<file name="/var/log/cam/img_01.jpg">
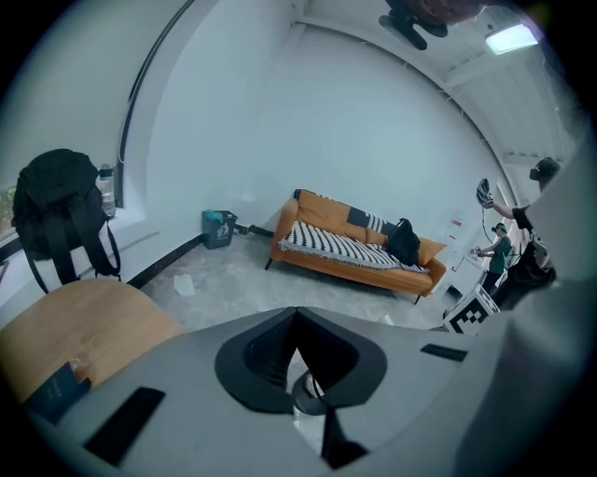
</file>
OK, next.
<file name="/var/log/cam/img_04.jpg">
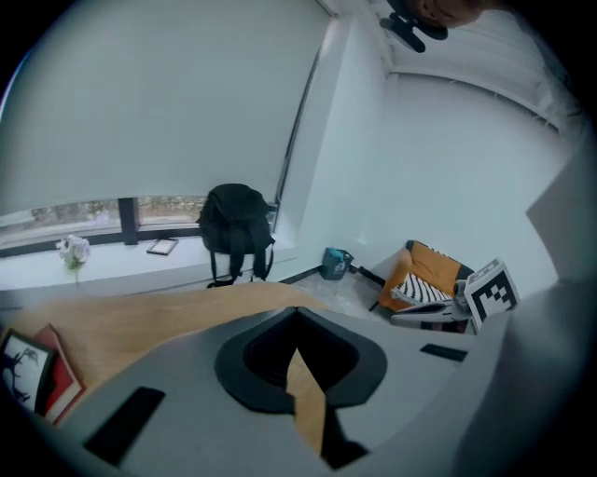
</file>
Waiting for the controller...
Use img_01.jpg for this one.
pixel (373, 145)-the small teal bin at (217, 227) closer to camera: small teal bin at (217, 227)
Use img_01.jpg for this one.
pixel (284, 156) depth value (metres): 1.267
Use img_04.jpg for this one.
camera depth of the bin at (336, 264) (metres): 1.279
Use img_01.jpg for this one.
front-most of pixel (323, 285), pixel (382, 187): pixel (323, 285)
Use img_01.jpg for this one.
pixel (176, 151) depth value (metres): 0.531
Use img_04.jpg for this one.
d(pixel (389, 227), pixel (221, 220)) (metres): 1.570
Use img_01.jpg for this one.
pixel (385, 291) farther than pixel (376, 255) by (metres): 0.247
